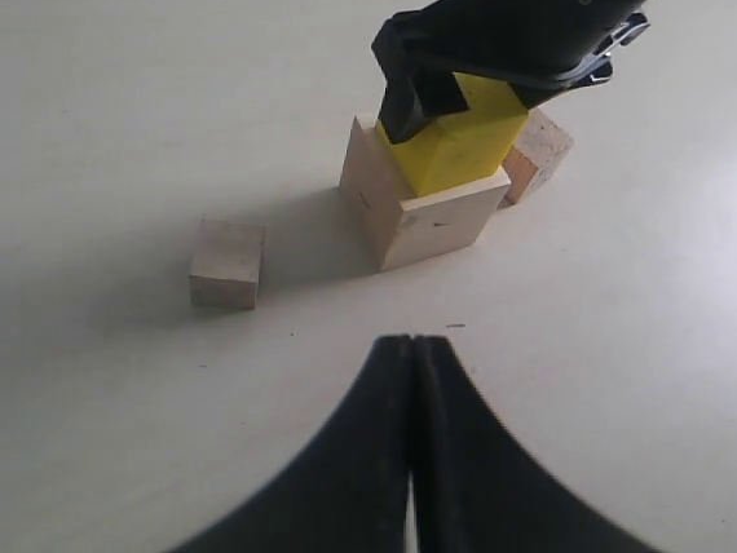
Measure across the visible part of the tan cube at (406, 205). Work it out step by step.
Physical size ≈ 10.7 cm
Opposite edges: (341, 180), (479, 233)
Apparent size = √((479 − 341)² + (233 − 180)²) = 148 px
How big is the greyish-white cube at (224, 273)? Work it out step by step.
Physical size ≈ 5.2 cm
Opposite edges: (220, 306), (231, 224)
Apparent size = √((231 − 220)² + (306 − 224)²) = 83 px
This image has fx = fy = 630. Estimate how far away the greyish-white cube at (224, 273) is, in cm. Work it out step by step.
Depth = focal length × physical size ÷ apparent size = 630 × 5.2 ÷ 83 = 39.5 cm
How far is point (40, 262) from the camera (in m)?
0.394
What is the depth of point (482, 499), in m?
0.068
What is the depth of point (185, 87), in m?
0.496
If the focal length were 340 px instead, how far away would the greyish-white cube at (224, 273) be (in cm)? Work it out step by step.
Depth = focal length × physical size ÷ apparent size = 340 × 5.2 ÷ 83 = 21.3 cm
